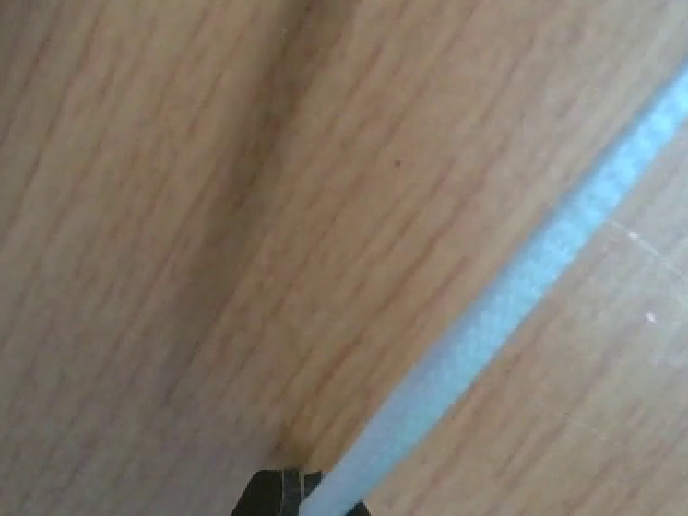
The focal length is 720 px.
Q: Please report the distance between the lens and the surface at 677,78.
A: approx. 80 millimetres
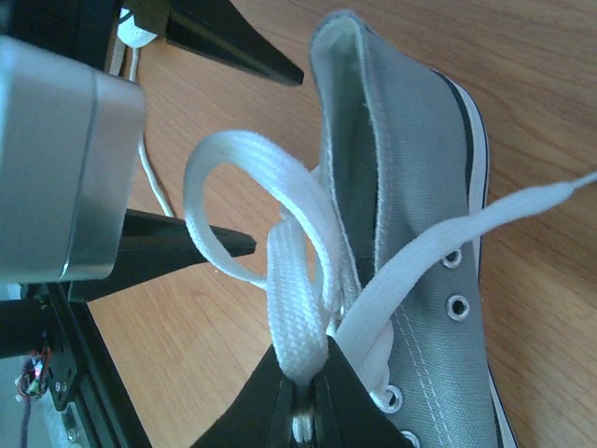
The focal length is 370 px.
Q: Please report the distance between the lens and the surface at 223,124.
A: approx. 267 millimetres
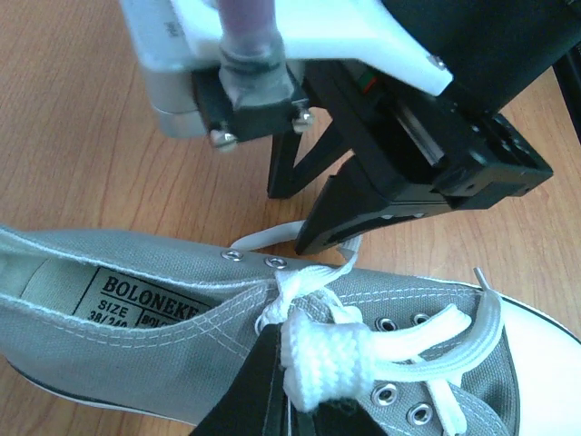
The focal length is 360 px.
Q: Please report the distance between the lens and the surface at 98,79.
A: approx. 212 millimetres
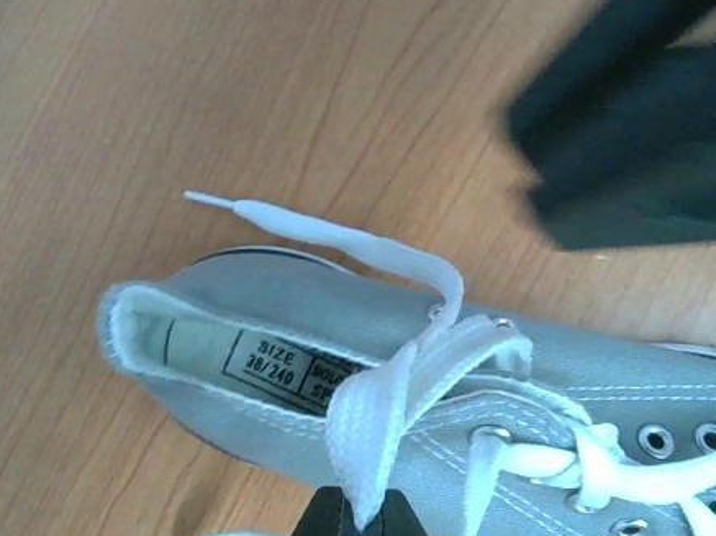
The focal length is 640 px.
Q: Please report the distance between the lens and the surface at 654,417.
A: approx. 173 millimetres
